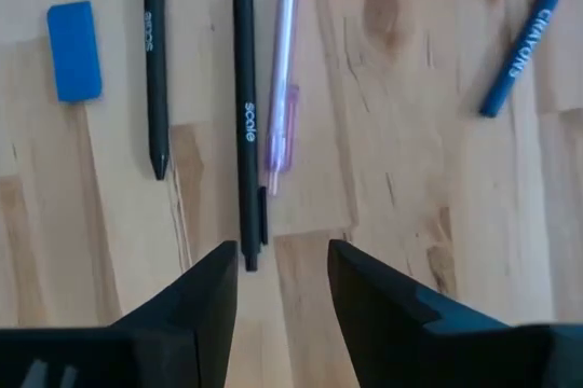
Which way is the blue crayon at pixel x=539, y=22 from the gripper, left or right?
=> right
how far r the fingers from the black pen at pixel x=152, y=36
=> 12.9 centimetres
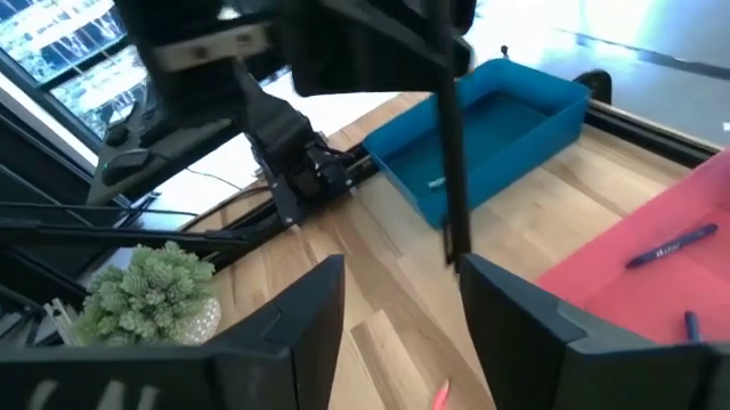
Which way is the black pen at pixel x=708, y=229 from the gripper, left or right?
=> right
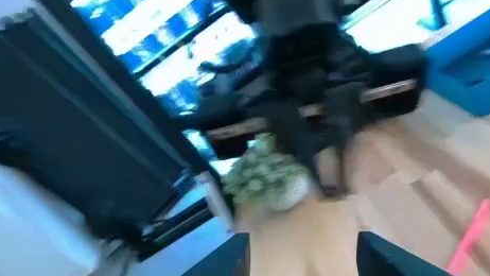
Which way is the pink pencil from the gripper, left or right?
=> right
